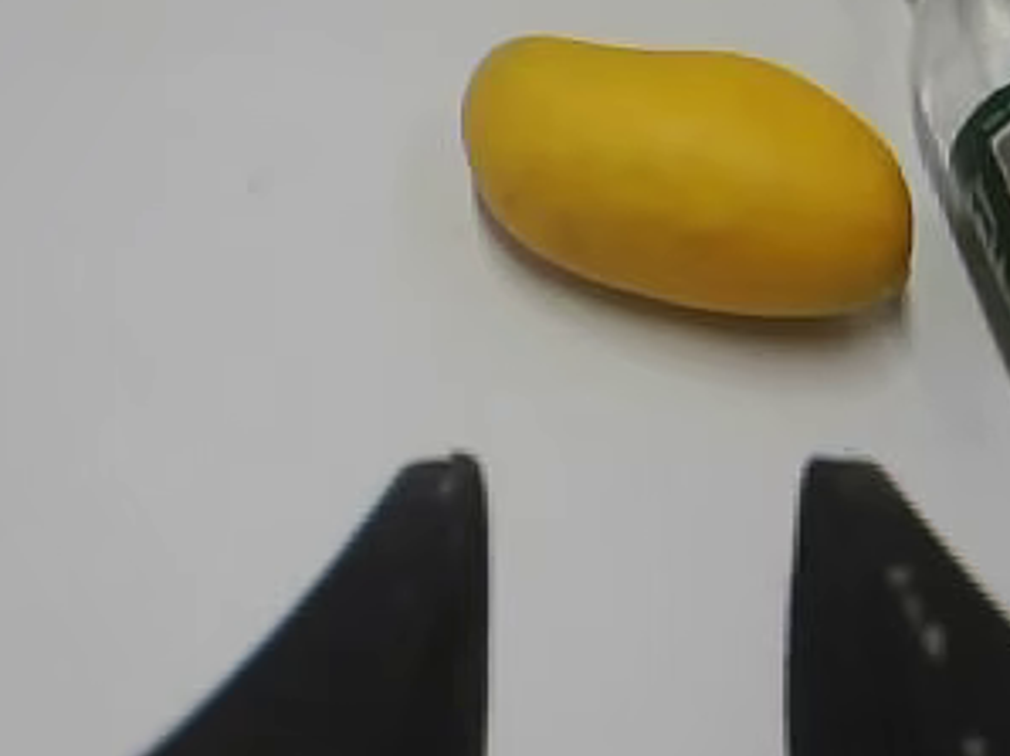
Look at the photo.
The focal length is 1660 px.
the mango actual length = 110 millimetres.
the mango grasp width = 63 millimetres.
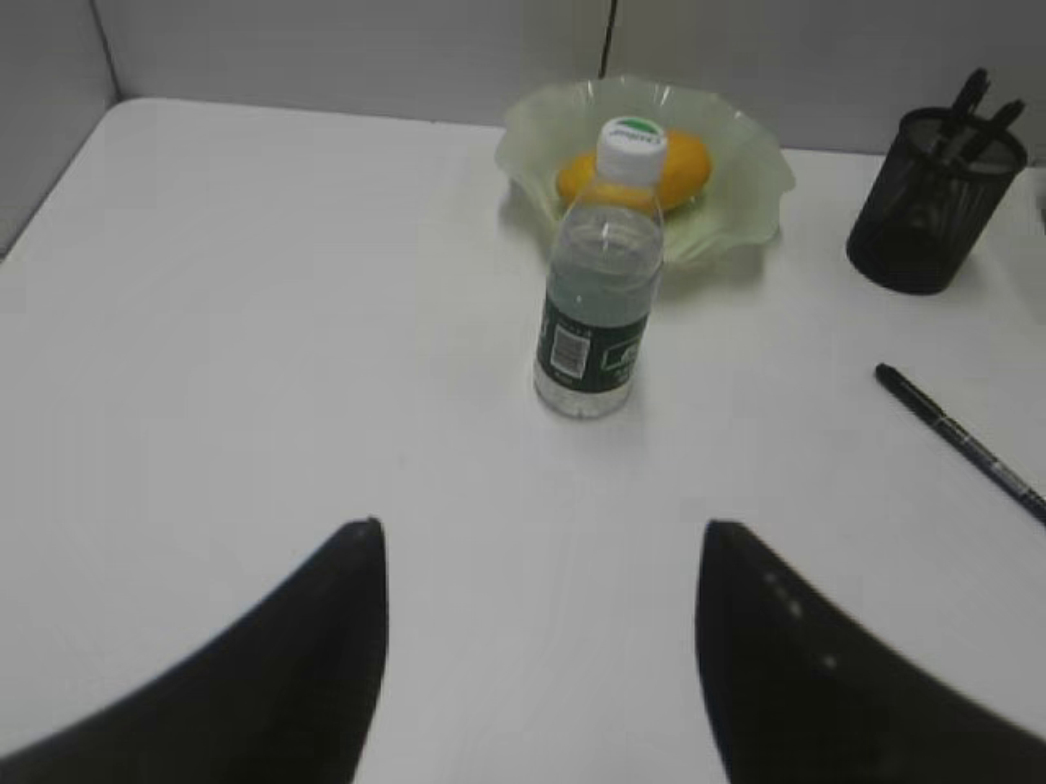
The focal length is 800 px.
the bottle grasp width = 53 millimetres.
